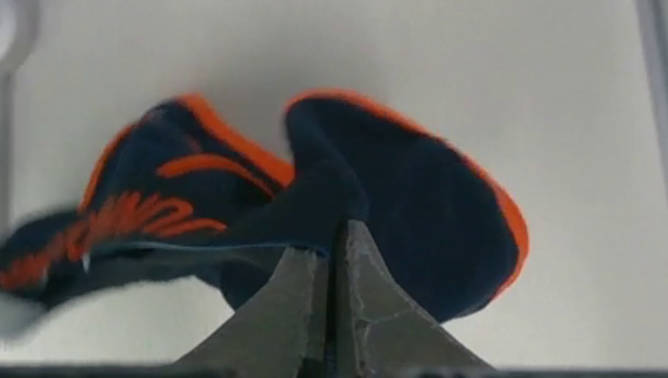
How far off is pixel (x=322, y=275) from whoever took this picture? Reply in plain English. 4.4 in, roughly.
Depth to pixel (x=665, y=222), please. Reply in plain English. 19.9 in.
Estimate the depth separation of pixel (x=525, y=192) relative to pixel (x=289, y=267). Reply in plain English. Close to 14.7 in.
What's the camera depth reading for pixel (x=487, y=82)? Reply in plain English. That's 18.9 in.
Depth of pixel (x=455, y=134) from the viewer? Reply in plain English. Its depth is about 18.8 in.
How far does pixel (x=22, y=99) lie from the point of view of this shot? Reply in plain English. About 17.0 in.
